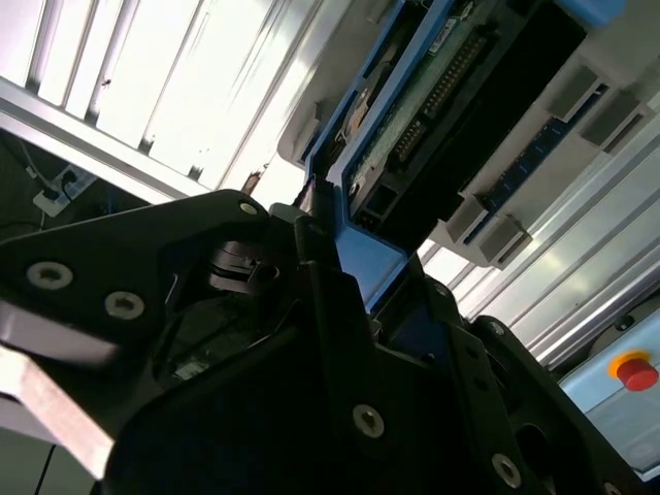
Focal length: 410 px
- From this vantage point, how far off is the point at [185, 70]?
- Approximately 27.5 centimeters.
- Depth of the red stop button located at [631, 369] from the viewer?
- 35.3 centimeters, roughly.
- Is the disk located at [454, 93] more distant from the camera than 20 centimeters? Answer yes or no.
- no
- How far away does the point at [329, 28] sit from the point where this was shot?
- I'd estimate 26.2 centimeters.
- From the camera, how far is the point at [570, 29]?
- 10.1 centimeters.
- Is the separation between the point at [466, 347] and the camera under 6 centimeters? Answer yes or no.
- no
